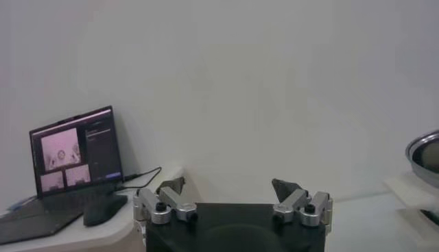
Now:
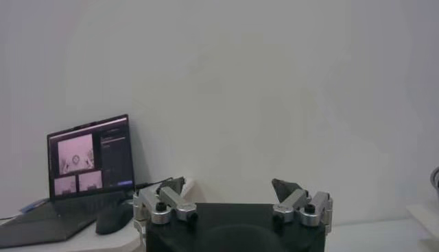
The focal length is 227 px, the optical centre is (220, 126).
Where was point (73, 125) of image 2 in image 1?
[57, 120]
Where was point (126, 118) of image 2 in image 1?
[110, 109]
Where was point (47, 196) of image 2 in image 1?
[35, 194]
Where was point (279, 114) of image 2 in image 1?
[264, 98]
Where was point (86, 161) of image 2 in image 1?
[72, 155]
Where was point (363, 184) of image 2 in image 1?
[347, 163]
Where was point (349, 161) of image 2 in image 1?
[333, 141]
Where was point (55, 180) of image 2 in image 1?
[42, 176]
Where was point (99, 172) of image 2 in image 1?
[87, 165]
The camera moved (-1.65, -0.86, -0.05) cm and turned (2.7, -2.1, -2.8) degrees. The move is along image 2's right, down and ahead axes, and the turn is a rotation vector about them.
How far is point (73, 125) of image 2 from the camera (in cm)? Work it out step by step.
In image 1: (57, 120)
Lens distortion: small
With the camera's turn undone = (57, 120) rotated by (-2.7, 2.1, 2.8) degrees = (70, 123)
Shift in x = 70 - 73 = -3 px, too small to triangulate
Depth by eye: about 83.8 cm
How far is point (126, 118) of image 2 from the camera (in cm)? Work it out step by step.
In image 1: (110, 109)
Lens distortion: small
With the camera's turn undone = (110, 109) rotated by (-2.7, 2.1, 2.8) degrees = (121, 115)
Shift in x = 121 - 126 = -5 px, too small to triangulate
Depth by eye: about 75.2 cm
